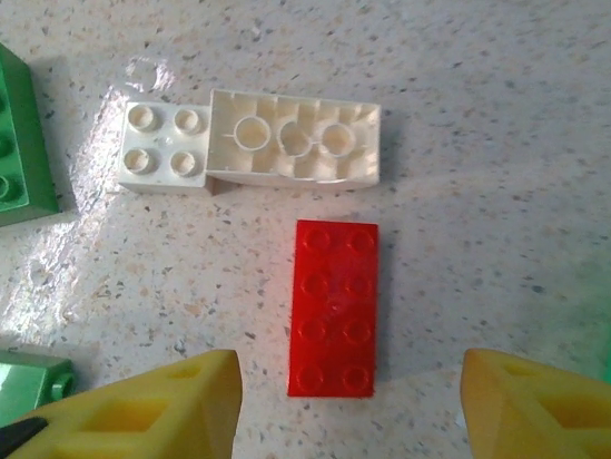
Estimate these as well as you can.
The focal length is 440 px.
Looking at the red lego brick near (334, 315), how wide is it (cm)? 3.1
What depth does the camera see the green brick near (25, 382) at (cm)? 14.5
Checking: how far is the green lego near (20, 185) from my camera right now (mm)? 153
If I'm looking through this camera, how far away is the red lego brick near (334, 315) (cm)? 15.7
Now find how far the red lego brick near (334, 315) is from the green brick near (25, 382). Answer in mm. 106
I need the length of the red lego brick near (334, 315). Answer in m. 0.062
